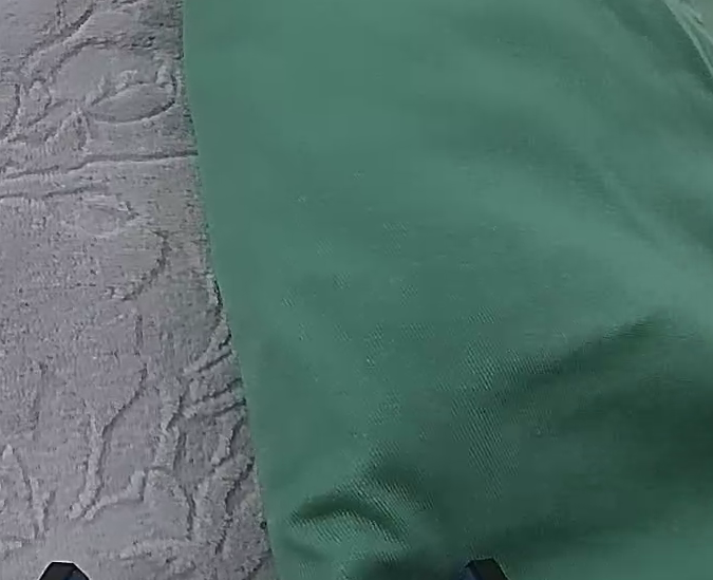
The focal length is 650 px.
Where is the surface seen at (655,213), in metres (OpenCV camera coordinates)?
(0.073, -0.020, 0.146)

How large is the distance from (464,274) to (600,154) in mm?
54

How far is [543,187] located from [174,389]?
90 mm

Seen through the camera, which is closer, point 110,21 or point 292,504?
point 292,504

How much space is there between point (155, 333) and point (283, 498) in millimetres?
51

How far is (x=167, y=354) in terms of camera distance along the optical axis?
5.46 inches

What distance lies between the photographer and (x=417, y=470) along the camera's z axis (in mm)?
110

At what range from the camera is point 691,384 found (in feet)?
0.420

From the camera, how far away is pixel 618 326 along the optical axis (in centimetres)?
12.4

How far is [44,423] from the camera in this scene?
0.126 metres

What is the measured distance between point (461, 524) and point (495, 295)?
0.042 m

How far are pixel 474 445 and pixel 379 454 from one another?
0.018 m

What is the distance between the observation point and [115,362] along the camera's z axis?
0.442 feet

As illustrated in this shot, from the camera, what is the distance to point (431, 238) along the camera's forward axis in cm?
12.4

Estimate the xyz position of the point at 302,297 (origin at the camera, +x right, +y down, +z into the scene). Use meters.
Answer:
(-0.010, 0.001, 0.123)

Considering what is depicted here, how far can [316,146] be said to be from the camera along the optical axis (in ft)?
0.428

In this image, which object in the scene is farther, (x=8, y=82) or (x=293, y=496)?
(x=8, y=82)

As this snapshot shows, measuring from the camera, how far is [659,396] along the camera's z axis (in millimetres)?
126

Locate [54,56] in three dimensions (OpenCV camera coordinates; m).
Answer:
(-0.079, -0.067, 0.158)

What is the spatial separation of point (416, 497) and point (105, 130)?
0.116 metres
